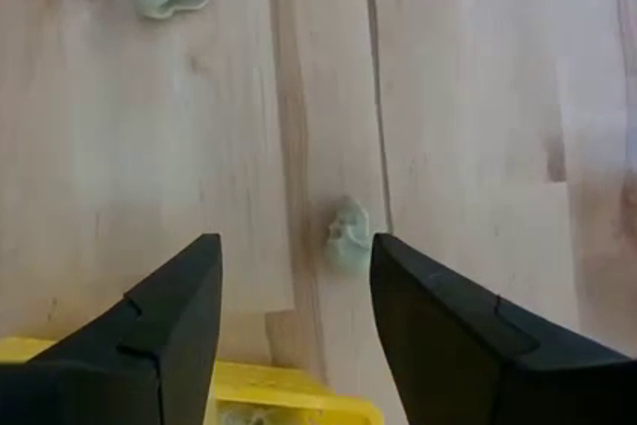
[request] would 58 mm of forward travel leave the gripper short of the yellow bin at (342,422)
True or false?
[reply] False
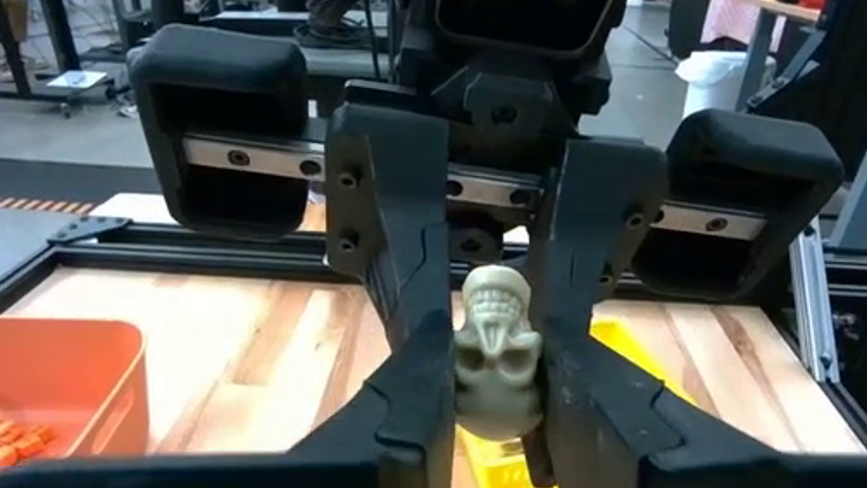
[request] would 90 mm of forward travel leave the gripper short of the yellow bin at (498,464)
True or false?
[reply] True
